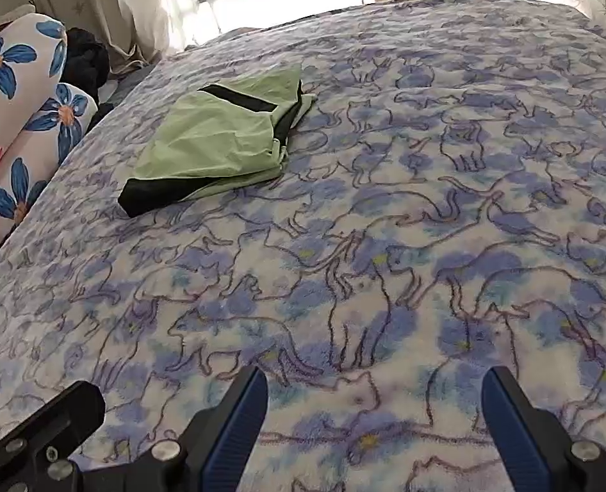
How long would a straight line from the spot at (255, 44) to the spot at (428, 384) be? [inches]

My estimate is 45.4 in.

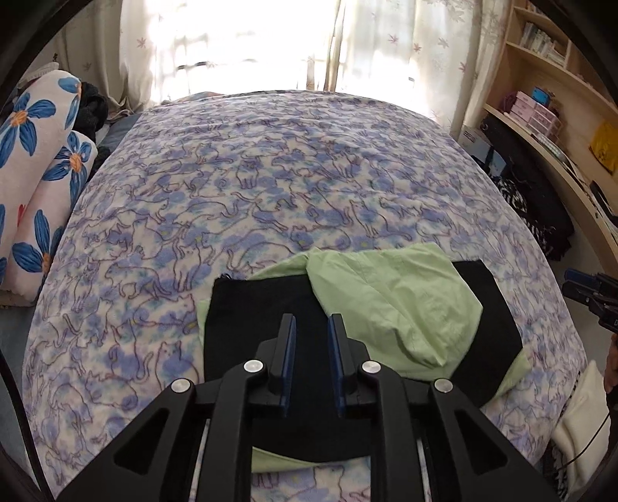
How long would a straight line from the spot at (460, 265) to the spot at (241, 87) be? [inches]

My estimate is 48.5 in.

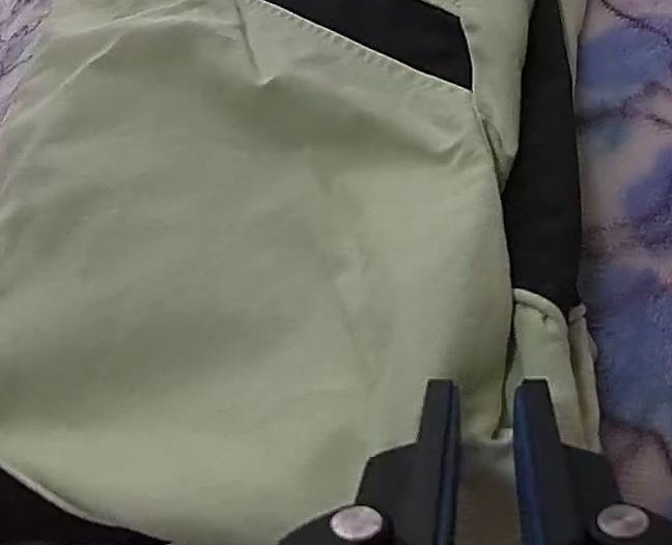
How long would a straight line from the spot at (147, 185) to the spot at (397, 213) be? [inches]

My estimate is 3.9 in.

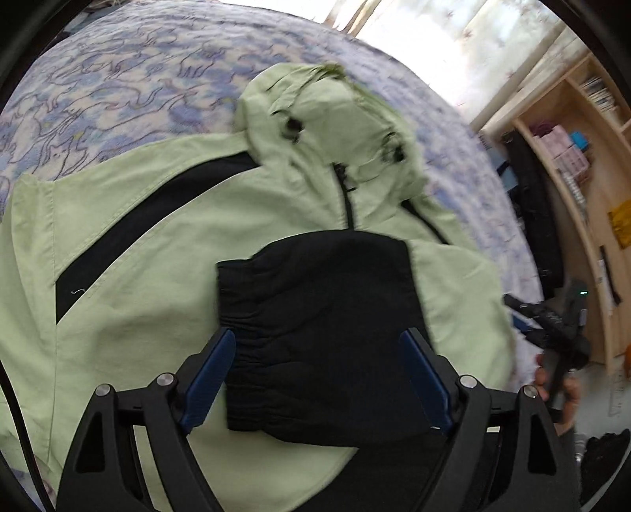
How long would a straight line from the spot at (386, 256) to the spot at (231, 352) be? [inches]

My estimate is 5.7 in.

